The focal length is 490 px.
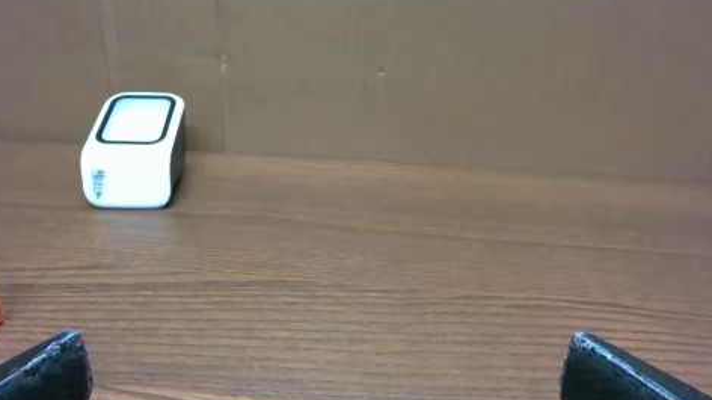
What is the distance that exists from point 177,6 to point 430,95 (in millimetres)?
323

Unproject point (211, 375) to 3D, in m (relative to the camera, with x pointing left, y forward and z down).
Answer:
(0.094, 0.317, 0.114)

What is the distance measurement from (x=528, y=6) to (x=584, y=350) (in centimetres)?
54.5

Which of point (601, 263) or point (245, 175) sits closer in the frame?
point (601, 263)

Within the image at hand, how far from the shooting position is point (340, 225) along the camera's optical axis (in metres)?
0.494

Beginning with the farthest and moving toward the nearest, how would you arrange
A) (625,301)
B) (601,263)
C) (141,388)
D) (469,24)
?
(469,24) → (601,263) → (625,301) → (141,388)

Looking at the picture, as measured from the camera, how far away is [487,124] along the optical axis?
0.621 m

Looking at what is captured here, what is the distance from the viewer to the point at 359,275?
42.5 cm

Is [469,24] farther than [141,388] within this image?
Yes

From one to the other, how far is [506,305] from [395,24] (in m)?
0.338

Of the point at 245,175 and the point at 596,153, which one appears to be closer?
the point at 245,175

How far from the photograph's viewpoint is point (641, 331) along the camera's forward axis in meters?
0.389

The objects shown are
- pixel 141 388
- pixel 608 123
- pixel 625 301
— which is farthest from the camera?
pixel 608 123

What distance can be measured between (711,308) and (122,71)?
0.661 m

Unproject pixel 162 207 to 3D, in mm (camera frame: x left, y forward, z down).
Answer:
(203, 499, 8)

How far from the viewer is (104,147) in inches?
18.60

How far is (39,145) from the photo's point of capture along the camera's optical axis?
621 millimetres

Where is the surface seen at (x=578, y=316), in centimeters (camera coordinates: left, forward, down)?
(-17.4, 39.9, 9.1)

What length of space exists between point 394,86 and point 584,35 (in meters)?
0.222

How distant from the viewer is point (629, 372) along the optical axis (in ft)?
0.260

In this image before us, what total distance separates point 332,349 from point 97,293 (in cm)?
19.3

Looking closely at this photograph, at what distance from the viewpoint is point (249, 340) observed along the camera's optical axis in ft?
1.137

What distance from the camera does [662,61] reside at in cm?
58.0
